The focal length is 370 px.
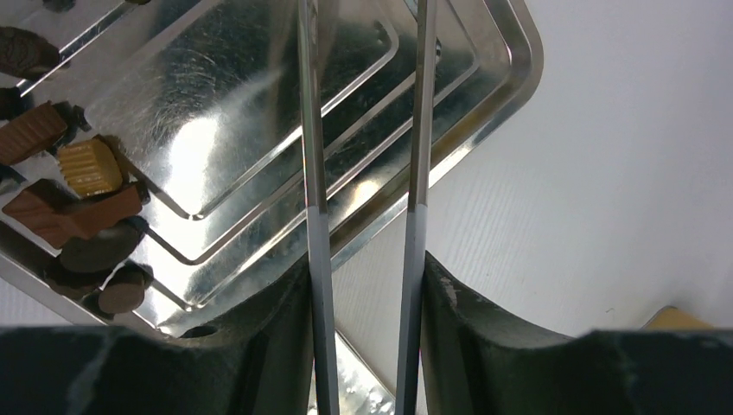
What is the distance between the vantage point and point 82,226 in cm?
18.6

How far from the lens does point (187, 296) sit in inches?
9.60

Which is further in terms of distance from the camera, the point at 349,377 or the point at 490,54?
the point at 349,377

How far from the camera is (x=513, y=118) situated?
284 mm

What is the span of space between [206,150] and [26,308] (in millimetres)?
140

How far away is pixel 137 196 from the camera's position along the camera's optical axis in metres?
0.21

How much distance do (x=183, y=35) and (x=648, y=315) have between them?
19.25 inches

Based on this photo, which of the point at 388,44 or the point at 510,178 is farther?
the point at 510,178

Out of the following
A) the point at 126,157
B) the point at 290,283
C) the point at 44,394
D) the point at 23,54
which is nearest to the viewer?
the point at 44,394

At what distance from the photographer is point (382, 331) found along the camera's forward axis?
298 mm

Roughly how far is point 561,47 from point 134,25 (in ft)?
0.93

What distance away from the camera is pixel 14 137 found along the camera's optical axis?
6.98 inches

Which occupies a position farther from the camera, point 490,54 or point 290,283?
point 490,54

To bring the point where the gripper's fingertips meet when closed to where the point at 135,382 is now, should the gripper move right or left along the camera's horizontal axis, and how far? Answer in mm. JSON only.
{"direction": "left", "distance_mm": 21}

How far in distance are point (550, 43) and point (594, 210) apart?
152 millimetres

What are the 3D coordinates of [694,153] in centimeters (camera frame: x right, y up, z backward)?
(30.6, 5.3, -35.2)

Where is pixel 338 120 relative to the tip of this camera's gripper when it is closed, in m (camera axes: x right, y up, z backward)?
(-0.020, 0.076, -0.096)

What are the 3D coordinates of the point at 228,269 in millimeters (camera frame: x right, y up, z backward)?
(-96, -40, -248)

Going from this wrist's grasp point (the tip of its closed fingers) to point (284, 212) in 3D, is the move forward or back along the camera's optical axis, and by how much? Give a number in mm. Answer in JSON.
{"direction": "forward", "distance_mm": 100}

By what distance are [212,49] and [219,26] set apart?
0.044 feet

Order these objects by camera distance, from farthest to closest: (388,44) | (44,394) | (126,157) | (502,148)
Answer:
(502,148)
(388,44)
(126,157)
(44,394)

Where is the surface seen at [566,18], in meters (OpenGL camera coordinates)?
(0.145, 0.142, -0.276)

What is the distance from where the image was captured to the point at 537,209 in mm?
313

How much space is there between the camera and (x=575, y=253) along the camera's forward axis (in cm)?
33.9

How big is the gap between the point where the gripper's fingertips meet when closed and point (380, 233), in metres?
0.13

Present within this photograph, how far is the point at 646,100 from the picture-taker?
0.32 m

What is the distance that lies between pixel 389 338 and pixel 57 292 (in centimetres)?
21.9
